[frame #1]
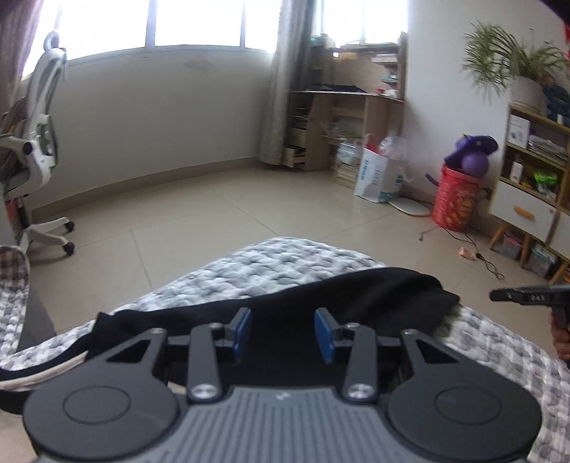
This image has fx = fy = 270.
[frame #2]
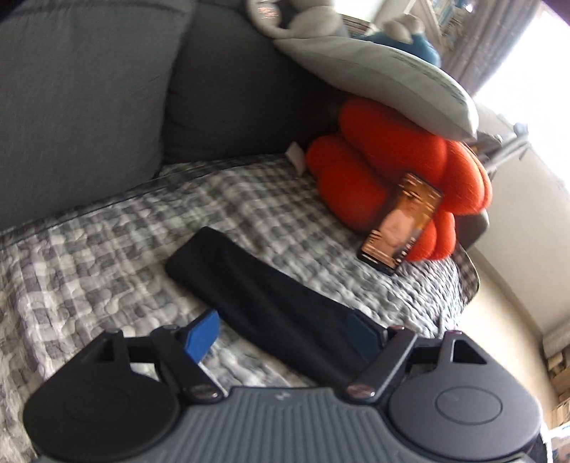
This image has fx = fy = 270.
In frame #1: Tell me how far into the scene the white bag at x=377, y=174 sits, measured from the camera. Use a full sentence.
The range from the camera to the white bag at x=377, y=174 is 1.6 metres.

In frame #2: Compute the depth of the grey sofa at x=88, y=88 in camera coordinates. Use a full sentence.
The grey sofa at x=88, y=88 has a depth from the camera of 0.2 metres.

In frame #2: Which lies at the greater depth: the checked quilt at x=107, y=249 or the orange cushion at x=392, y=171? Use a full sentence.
Comparing the orange cushion at x=392, y=171 and the checked quilt at x=107, y=249, the more distant object is the orange cushion.

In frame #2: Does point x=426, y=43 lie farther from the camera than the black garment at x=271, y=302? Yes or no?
yes

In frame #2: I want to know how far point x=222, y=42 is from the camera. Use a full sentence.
From where the picture was taken, point x=222, y=42 is about 0.3 metres away.

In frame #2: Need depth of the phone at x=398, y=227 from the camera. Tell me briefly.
The phone at x=398, y=227 sits 0.4 metres from the camera.

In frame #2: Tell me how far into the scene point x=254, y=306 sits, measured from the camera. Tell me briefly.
The image puts point x=254, y=306 at a depth of 0.3 metres.

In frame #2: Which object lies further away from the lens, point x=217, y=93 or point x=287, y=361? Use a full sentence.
Checking point x=217, y=93 against point x=287, y=361, the farther from the camera turns out to be point x=217, y=93.

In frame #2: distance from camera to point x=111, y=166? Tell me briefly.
Point x=111, y=166 is at a depth of 0.3 metres.

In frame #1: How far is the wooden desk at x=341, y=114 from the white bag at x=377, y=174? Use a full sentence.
The white bag at x=377, y=174 lies at a distance from the wooden desk at x=341, y=114 of about 0.9 metres.

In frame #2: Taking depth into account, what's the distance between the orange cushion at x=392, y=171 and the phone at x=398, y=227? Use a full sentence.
Measured point to point, the orange cushion at x=392, y=171 and the phone at x=398, y=227 are 0.1 metres apart.

